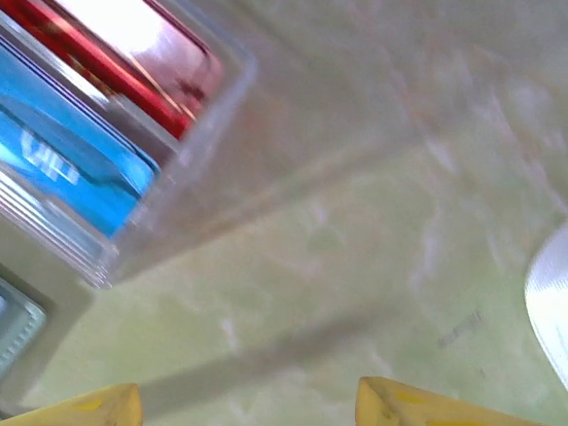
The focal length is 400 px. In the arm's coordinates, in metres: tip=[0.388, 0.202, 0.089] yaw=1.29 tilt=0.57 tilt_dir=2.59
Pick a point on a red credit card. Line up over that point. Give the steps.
Red credit card: at (130, 47)
Spot straight below the gripper: (217, 353)
Offset right in the picture ~ -0.030 m
Offset up in the picture ~ 0.096 m
Picture right, in the arm's axes = (cos(yaw), sin(yaw)) = (cos(1.29), sin(1.29)) = (0.277, 0.961)
Picture up, in the arm's axes = (-sin(yaw), cos(yaw)) = (-0.961, 0.277)
Move = offset right * picture right + offset up * picture up = -0.030 * (0.277, 0.961) + 0.096 * (-0.961, 0.277) = (-0.101, -0.002) m
New position = tip + move = (0.388, 0.202) + (-0.101, -0.002) = (0.287, 0.200) m
Distance to move = sqrt((-0.101)**2 + (-0.002)**2) = 0.101 m
Lined up already (within 0.02 m)? 0.101 >= 0.02, so no
